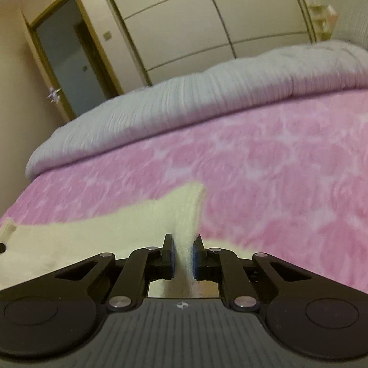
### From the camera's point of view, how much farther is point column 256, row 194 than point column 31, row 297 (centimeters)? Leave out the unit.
30.9

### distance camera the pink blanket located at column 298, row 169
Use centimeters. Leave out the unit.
36.3

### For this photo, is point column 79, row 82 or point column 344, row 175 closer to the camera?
point column 344, row 175

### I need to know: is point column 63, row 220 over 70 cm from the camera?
No

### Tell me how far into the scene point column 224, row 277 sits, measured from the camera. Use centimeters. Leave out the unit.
7.0

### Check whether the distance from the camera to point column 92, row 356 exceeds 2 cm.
Yes

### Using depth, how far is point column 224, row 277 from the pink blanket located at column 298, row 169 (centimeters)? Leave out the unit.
36.2

